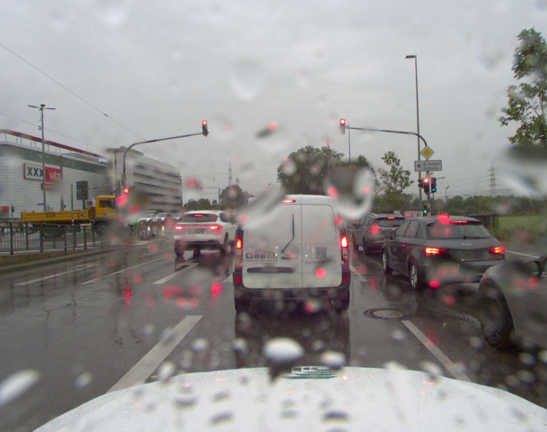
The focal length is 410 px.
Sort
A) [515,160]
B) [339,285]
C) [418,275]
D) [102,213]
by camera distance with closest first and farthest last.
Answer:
[339,285] < [418,275] < [515,160] < [102,213]

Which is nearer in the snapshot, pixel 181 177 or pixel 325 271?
pixel 325 271

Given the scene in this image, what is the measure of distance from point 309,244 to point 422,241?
268 centimetres

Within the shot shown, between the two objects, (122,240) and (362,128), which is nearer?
(122,240)

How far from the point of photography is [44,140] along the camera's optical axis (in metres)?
48.3

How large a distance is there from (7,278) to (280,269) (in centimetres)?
836

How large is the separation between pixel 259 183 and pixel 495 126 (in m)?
19.6

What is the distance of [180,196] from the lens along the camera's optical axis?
1458 cm

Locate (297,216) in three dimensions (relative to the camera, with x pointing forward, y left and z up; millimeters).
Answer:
(5916, -366, -5)

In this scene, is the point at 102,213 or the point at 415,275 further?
the point at 102,213

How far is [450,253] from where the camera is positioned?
283 inches

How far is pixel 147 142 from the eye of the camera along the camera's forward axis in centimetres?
2363

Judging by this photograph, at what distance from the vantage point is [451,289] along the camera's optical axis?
23.8 feet

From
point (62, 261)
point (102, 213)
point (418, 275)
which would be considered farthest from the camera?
point (102, 213)

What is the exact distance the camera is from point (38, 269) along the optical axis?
12.5 metres

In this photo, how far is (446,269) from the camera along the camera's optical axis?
709cm

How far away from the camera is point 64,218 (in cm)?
3118

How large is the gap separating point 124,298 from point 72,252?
27.1ft

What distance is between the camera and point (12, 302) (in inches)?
498

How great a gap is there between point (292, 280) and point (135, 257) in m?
20.3

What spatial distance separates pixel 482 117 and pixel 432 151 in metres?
3.02

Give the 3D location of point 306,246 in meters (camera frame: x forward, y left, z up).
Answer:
(5.84, -0.50, -0.43)

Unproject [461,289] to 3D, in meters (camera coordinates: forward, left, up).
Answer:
(7.07, -3.32, -1.27)
